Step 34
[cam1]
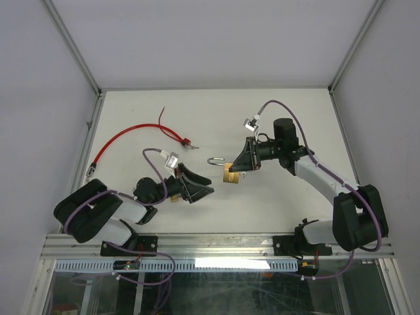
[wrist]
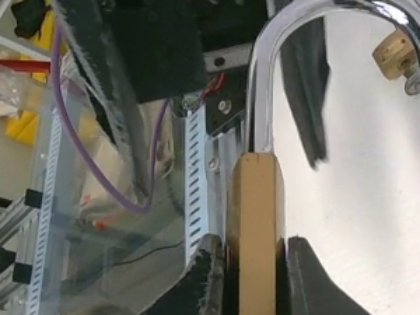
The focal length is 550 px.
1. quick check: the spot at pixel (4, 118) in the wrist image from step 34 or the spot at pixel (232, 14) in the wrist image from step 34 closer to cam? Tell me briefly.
The spot at pixel (232, 14) in the wrist image from step 34 is the nearer one.
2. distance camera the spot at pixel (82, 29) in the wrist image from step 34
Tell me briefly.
Around 23.2 centimeters.
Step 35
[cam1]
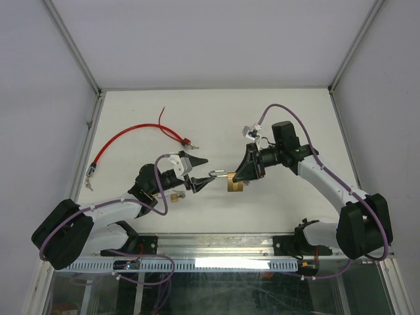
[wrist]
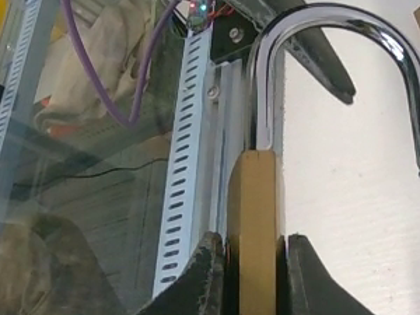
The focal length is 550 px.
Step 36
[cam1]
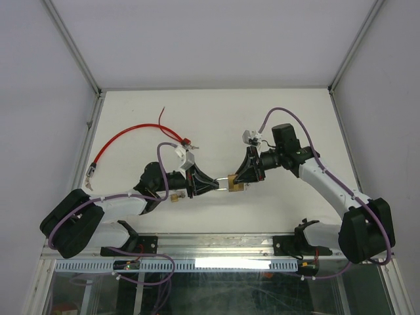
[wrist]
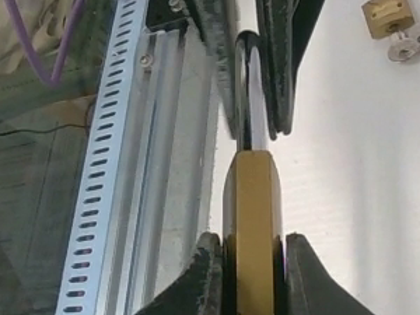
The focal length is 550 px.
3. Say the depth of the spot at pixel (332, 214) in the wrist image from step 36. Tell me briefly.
Around 33.2 centimeters.
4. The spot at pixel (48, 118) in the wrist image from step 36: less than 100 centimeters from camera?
yes
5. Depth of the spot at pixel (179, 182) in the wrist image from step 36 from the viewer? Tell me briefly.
40.9 centimeters or so.
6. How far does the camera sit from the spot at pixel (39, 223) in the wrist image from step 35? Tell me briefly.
The spot at pixel (39, 223) in the wrist image from step 35 sits about 69.8 centimeters away.
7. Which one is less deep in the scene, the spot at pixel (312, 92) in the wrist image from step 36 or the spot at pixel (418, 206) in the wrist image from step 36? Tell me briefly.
I'd say the spot at pixel (418, 206) in the wrist image from step 36.
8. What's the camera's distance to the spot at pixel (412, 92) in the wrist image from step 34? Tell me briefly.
I'd say 35.1 centimeters.
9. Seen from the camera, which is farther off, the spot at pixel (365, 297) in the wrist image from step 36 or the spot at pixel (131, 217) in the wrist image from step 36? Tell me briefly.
My answer is the spot at pixel (131, 217) in the wrist image from step 36.
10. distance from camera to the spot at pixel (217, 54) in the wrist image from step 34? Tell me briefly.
Somewhere near 28.0 centimeters.
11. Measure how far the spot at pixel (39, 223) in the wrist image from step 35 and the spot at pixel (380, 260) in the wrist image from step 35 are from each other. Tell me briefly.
Somewhere around 48.9 centimeters.
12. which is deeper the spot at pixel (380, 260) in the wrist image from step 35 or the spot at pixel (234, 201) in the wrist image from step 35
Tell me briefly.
I think the spot at pixel (380, 260) in the wrist image from step 35.
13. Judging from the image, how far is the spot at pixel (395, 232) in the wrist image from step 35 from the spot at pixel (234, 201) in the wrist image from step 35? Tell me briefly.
That's roughly 22.1 centimeters.
